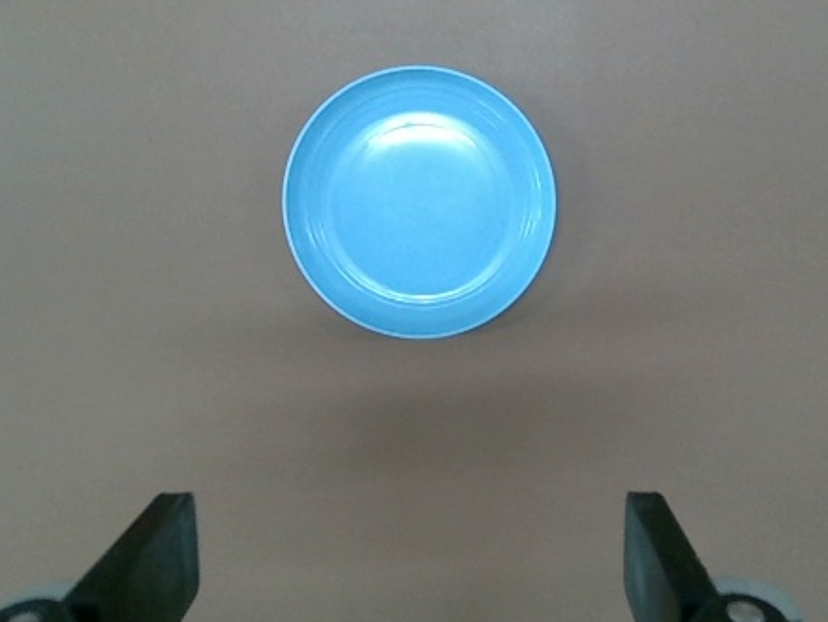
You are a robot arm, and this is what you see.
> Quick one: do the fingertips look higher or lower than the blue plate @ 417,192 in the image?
Lower.
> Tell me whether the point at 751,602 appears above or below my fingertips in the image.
Below.
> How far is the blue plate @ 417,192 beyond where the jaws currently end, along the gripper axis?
39cm.
